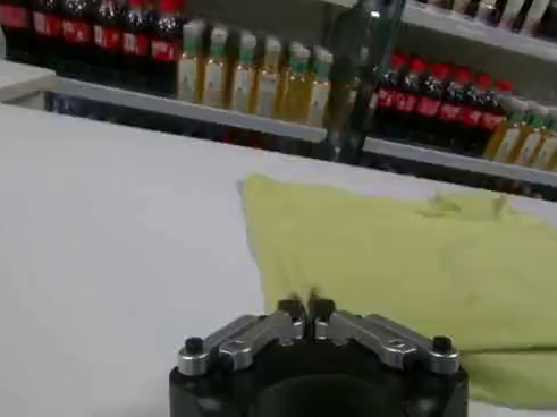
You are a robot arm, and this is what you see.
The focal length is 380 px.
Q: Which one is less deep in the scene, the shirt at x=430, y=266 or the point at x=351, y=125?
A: The shirt at x=430, y=266.
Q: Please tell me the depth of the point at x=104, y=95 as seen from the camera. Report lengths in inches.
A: 38.2 in.
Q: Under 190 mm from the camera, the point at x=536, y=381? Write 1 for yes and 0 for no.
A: 0
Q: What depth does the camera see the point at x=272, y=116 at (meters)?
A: 1.056 m.
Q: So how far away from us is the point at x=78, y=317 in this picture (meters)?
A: 0.217 m.
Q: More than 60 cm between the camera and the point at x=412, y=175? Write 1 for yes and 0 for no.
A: 1
